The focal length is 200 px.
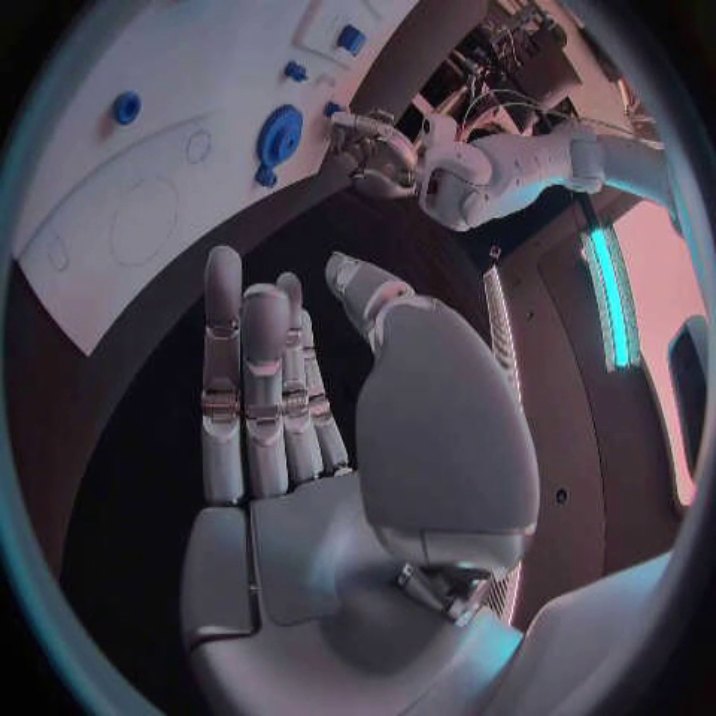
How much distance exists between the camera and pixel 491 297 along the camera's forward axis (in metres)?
1.642

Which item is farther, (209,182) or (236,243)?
(236,243)

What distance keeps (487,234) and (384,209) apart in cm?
135.8

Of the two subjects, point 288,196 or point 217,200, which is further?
point 288,196

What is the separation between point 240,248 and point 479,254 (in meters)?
2.277

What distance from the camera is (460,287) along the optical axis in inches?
53.98

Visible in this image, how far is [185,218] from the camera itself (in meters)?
0.129

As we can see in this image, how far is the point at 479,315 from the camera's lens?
1.456 m

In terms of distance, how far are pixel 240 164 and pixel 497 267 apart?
7.730 feet

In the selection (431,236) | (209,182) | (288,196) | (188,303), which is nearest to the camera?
(209,182)

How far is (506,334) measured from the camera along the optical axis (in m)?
1.368

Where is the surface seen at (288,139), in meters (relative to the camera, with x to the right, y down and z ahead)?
(-0.066, -0.183, 0.156)

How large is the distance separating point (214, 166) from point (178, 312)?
158mm

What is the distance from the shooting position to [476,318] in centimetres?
140.0

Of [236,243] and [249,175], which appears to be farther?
[236,243]

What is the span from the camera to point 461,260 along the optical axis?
5.058 feet

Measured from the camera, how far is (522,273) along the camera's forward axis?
1.424 metres

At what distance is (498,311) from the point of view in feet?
4.970

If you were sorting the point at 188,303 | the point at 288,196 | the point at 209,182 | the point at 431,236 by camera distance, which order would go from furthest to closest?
the point at 431,236
the point at 288,196
the point at 188,303
the point at 209,182

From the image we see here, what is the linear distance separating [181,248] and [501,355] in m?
1.806

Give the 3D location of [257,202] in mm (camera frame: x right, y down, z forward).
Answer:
(-132, -174, 230)

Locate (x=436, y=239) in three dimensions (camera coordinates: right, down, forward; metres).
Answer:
(0.646, -0.722, 1.356)

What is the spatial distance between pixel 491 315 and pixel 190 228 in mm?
2033
